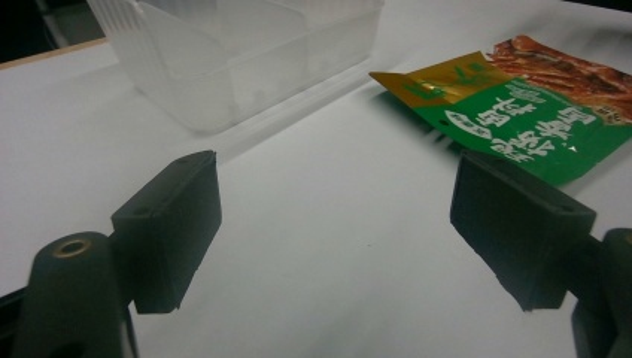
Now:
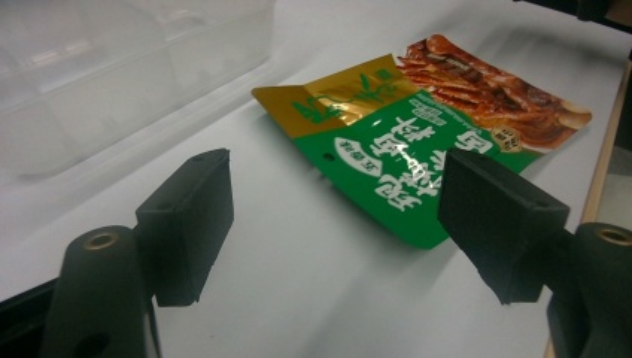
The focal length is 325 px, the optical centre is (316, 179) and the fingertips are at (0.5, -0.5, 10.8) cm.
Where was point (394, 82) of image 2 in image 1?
[487, 73]
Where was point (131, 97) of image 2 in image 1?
[276, 76]
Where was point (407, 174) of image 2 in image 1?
[514, 139]
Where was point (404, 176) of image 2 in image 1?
[512, 141]
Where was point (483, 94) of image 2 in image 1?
[578, 80]
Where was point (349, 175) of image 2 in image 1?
[465, 136]
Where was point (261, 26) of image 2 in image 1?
[371, 25]
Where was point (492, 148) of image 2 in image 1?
[595, 120]
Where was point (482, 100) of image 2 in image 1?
[577, 84]
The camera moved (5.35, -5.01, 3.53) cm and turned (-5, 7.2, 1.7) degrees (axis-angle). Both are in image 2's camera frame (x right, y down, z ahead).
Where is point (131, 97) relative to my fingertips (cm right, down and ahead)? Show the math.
In image 1: (276, 76)
Lens distortion: small
Without the rotation = (276, 76) rotated by (5, -7.2, -1.7) degrees = (228, 43)
Shift in x = 228 - 131 = 97 px
Pixels from centre = 228 - 316 = -88 px
Depth = (focal length × move right - pixels from centre × move ahead) / shift = (325 × 5.35 - (-88) × 3.53) / 97 = (1738.75 - (-310.64)) / 97 = 2049.39 / 97 = 21.1 cm
Right of the camera = (x - centre x) × depth / focal length = (131 - 316) × 21.1 / 325 = -12.0 cm
Down from the camera = (y - centre y) × depth / focal length = (97 - 179) × 21.1 / 325 = -5.3 cm
From the fingertips = (right, down, depth) - fingertips = (-12.0, -5.3, 21.1) - (0.5, -0.5, 10.8) = (-12.5, -4.8, 10.3) cm
Between the fingers? no
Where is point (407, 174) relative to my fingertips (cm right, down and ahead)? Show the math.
In image 1: (514, 139)
Lens distortion: small
Without the rotation = (514, 139) rotated by (5, -7.2, -1.7) degrees = (463, 108)
Shift in y = 108 - 174 = -66 px
Pixels from centre = 108 - 179 = -71 px
Depth = (focal length × move down - pixels from centre × move ahead) / shift = (325 × (-5.01) - (-71) × 3.53) / (-66) = (-1628.25 - (-250.63)) / (-66) = -1377.62 / (-66) = 20.9 cm
Right of the camera = (x - centre x) × depth / focal length = (407 - 316) × 20.9 / 325 = 5.9 cm
Down from the camera = (y - centre y) × depth / focal length = (174 - 179) × 20.9 / 325 = -0.3 cm
From the fingertips = (right, down, depth) - fingertips = (5.9, -0.3, 20.9) - (0.5, -0.5, 10.8) = (5.4, 0.2, 10.1) cm
Between the fingers? no
